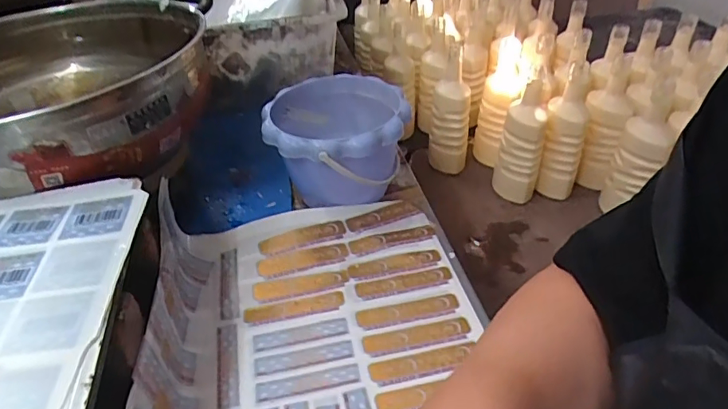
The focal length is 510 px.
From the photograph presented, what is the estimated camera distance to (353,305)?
0.470 metres

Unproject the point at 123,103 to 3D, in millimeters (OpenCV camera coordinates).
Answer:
(-200, -84, 418)

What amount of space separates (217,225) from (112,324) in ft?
0.884

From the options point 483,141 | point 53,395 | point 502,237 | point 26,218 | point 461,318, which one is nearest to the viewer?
point 53,395

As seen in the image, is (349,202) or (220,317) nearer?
(220,317)

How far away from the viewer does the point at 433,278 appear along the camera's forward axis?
488 millimetres

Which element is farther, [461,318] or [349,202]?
[349,202]

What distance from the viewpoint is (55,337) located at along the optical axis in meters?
0.295

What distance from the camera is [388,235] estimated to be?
53.4cm

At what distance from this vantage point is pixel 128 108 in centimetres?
42.2

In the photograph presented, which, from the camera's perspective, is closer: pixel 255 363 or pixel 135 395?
pixel 135 395

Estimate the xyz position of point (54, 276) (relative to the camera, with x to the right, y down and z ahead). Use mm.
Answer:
(-209, 49, 335)

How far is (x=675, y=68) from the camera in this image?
0.966 m

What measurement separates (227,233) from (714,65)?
944mm

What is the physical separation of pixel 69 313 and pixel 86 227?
82mm

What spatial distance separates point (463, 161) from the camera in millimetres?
1104

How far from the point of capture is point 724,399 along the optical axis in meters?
0.207

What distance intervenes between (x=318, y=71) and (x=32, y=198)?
0.470 metres

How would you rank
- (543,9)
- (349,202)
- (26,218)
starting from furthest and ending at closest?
(543,9) > (349,202) > (26,218)

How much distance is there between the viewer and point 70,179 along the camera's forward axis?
410 millimetres

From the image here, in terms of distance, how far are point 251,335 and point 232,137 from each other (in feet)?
1.148

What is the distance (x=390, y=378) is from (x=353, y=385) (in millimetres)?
31

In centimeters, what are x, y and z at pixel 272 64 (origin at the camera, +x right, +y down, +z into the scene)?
(-13.0, -19.6, 71.5)
